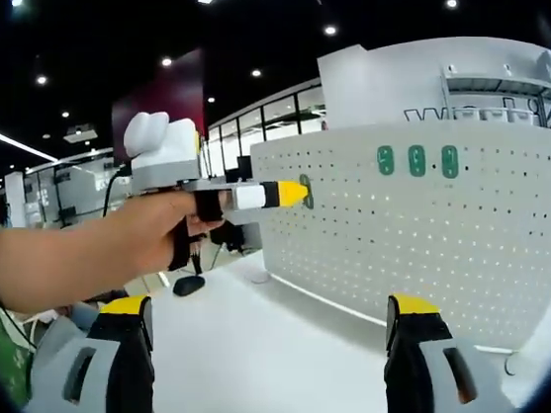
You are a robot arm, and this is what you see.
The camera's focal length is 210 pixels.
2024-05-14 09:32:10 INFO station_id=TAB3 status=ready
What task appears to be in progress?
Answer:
Handling a green piece at the board
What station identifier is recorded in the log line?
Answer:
The recorded station identifier is TAB3.
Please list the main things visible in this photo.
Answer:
Pegboard, green oval pieces, table, arm, hand-held gripper, ceiling lights
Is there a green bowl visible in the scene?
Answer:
No, there is no green bowl visible in the scene.
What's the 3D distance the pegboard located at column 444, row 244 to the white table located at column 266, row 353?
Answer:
Approximately 14 inches
